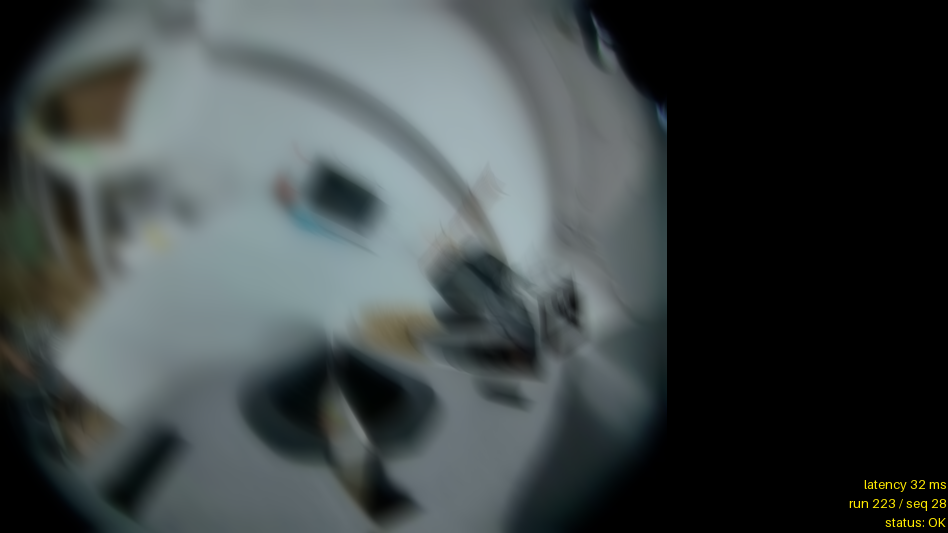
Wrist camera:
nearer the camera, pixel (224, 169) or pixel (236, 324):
pixel (236, 324)
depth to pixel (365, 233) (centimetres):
65.0
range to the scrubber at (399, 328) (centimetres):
15.8
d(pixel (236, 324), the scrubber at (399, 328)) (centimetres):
18.3
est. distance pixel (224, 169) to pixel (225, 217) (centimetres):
49.0
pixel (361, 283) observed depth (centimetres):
38.6
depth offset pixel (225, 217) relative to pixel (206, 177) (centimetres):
-25.4
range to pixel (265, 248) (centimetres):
31.0
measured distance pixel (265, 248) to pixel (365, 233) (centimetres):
45.0
